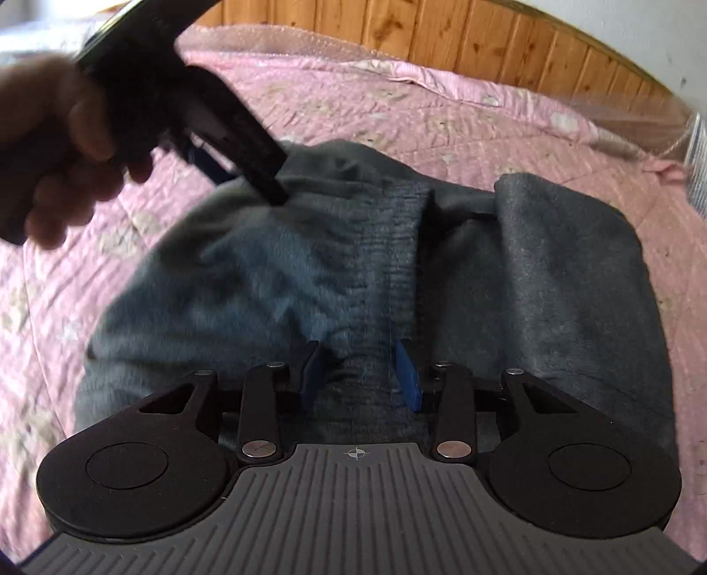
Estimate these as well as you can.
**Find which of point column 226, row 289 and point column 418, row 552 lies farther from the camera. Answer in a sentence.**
Out of point column 226, row 289 and point column 418, row 552, the one further from the camera is point column 226, row 289.

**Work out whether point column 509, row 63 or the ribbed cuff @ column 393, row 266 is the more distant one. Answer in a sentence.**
For point column 509, row 63 versus the ribbed cuff @ column 393, row 266, the deeper object is point column 509, row 63.

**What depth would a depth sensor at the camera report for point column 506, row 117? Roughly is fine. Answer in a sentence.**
From where the picture was taken, point column 506, row 117 is about 50 centimeters away.

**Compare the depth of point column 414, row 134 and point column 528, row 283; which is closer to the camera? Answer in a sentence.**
Out of point column 414, row 134 and point column 528, row 283, closest to the camera is point column 528, row 283.

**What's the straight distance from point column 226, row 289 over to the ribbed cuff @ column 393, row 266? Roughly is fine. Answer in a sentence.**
The ribbed cuff @ column 393, row 266 lies at a distance from point column 226, row 289 of about 8 centimeters.

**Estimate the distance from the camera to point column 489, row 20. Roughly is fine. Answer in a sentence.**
From the look of it, point column 489, row 20 is 43 centimeters from the camera.

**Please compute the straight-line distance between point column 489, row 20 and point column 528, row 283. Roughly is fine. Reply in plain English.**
Straight-line distance, point column 489, row 20 to point column 528, row 283: 56 centimeters.

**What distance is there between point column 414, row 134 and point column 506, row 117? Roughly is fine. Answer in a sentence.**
Between point column 414, row 134 and point column 506, row 117, the distance is 25 centimeters.

